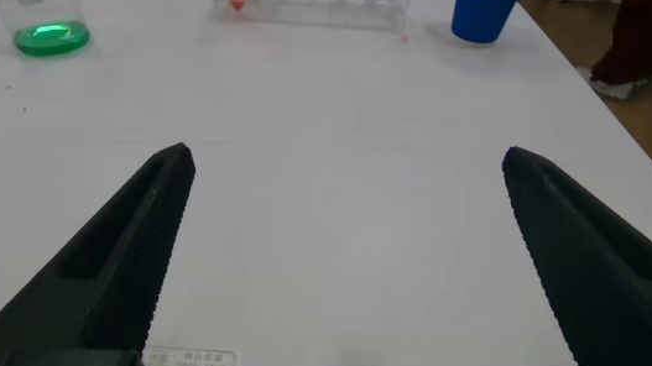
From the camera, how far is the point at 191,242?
0.860ft

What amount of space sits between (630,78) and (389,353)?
6.790ft

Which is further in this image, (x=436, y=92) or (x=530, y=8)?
(x=530, y=8)

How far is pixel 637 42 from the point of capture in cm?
163.3

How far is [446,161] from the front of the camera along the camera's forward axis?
338 millimetres

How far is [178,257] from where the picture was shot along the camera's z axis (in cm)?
25.3

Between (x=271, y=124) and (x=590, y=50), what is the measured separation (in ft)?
7.981

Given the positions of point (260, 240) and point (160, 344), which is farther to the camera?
point (260, 240)

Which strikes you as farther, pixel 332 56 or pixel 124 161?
pixel 332 56

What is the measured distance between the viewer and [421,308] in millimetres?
241

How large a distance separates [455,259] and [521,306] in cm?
4.6

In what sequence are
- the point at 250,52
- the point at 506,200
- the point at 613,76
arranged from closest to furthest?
the point at 506,200 → the point at 250,52 → the point at 613,76

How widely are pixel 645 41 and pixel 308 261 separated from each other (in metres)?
1.979

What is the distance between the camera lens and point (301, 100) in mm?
387

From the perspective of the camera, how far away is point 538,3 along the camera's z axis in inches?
102.67

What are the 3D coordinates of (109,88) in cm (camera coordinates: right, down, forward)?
(-20.9, -9.1, 38.0)

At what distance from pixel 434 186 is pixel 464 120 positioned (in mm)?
101

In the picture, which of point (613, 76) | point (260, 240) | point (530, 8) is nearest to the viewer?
point (260, 240)

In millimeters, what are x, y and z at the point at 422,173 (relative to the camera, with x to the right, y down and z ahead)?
(77, -8, 325)

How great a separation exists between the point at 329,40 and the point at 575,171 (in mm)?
297

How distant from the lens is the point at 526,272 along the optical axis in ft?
0.865

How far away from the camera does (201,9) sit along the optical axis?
51.9cm

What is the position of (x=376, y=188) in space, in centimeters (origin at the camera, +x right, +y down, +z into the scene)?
(3.9, 0.4, 30.9)
